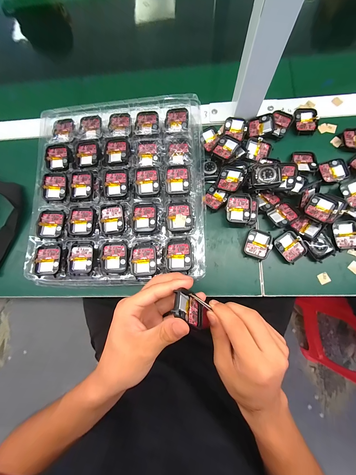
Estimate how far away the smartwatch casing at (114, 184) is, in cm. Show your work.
Edge pixels: (116, 171), (116, 197)
True size ~ 4.1 cm
Size in the image = 197 - 171 = 26 px
Focal length ~ 190 px
Depth = focal length * true size / size in the image = 190 * 4.1 / 26 = 30.0 cm
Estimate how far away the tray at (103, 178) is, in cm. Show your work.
Edge pixels: (116, 101), (116, 284)
True size ~ 29.7 cm
Size in the image = 284 - 101 = 183 px
Depth = focal length * true size / size in the image = 190 * 29.7 / 183 = 30.8 cm
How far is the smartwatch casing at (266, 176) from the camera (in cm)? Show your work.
Edge pixels: (251, 176), (281, 176)
True size ~ 4.6 cm
Size in the image = 281 - 251 = 30 px
Depth = focal length * true size / size in the image = 190 * 4.6 / 30 = 29.1 cm
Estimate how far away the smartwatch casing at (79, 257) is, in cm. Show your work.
Edge pixels: (80, 244), (80, 273)
True size ~ 4.5 cm
Size in the image = 273 - 244 = 29 px
Depth = focal length * true size / size in the image = 190 * 4.5 / 29 = 29.5 cm
